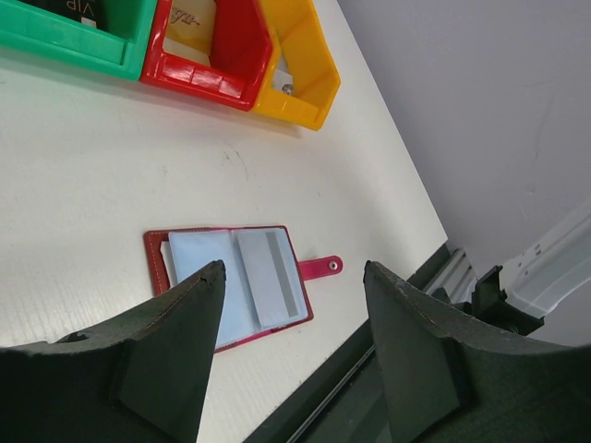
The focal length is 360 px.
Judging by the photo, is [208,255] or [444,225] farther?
[444,225]

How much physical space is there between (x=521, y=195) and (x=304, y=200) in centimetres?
50.9

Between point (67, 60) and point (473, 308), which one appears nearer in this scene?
point (67, 60)

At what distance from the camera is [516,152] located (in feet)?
2.28

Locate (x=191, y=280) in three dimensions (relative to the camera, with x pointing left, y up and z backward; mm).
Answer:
(35, -17, -118)

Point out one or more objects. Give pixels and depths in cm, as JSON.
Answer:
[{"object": "metal rail", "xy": [462, 268], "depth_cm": 74.8}]

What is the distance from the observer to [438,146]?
77.3cm

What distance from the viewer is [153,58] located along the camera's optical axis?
285 mm

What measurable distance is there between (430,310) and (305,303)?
0.933ft

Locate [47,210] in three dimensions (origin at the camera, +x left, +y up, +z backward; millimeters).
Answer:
(163, 11, -234)

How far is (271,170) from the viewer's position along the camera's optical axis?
1.360ft

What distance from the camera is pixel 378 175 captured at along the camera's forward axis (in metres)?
0.61

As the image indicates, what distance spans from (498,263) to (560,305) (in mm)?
135

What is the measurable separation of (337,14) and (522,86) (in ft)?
1.26

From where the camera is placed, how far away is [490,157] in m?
0.72

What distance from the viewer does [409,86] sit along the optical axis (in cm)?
77.8

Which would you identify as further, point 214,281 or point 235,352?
point 235,352

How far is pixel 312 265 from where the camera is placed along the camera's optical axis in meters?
0.40
